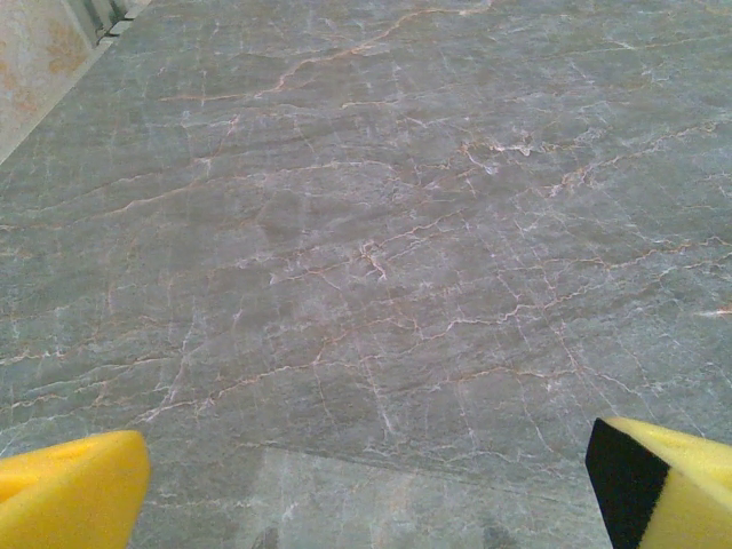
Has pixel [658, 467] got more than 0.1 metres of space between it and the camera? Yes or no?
no
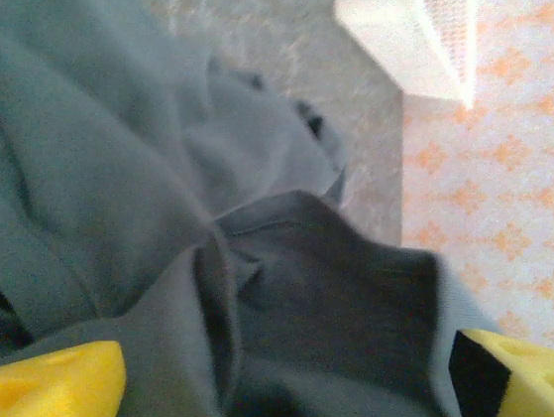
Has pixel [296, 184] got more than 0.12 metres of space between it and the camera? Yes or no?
yes
